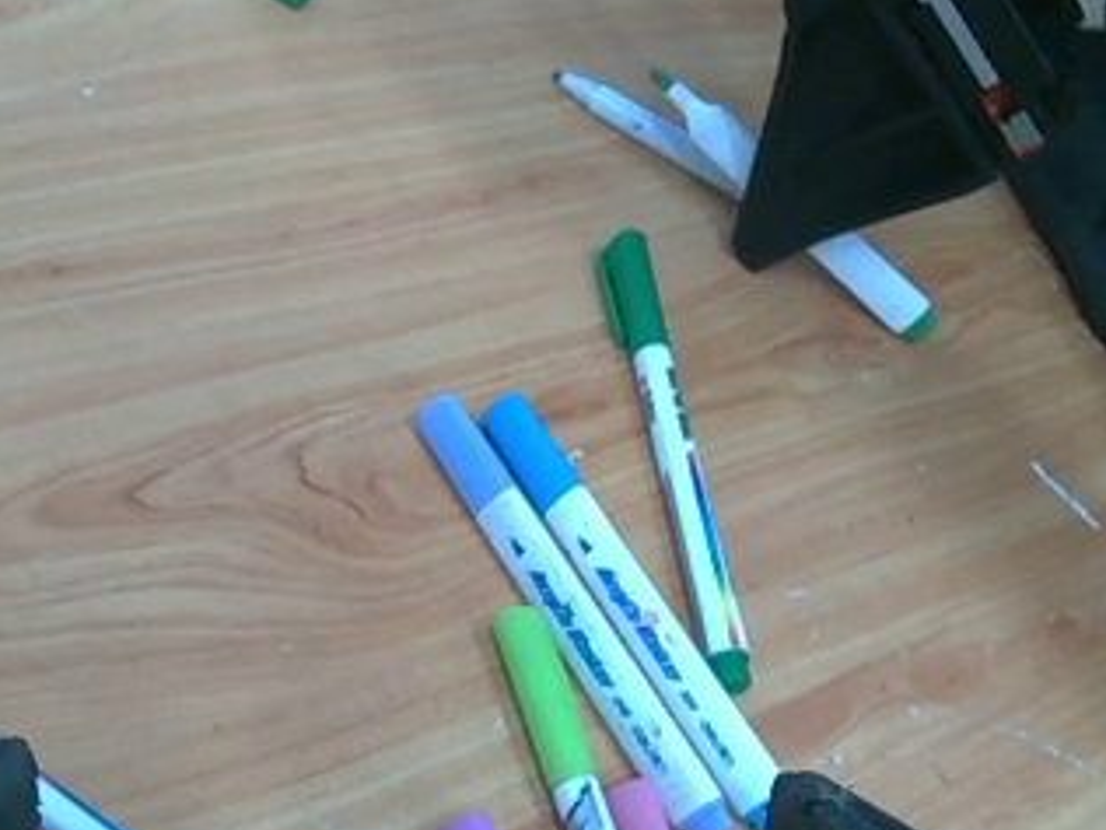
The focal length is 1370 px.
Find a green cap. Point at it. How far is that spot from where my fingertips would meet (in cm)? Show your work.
Where the fingertips would meet: at (396, 789), depth: about 14.9 cm
Green cap: at (526, 639), depth: about 30.3 cm
Ahead = object depth - fingertip depth = 30.3 - 14.9 = 15.4 cm
Right of the fingertips: about 2.8 cm
Down from the fingertips: about -1.4 cm
Total distance = sqrt(ahead^2 + right^2 + down^2) = sqrt(15.4^2 + 2.8^2 + (-1.4)^2) = 15.7 cm
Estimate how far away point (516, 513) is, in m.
0.321
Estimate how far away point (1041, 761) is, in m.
0.341
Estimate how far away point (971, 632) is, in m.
0.357
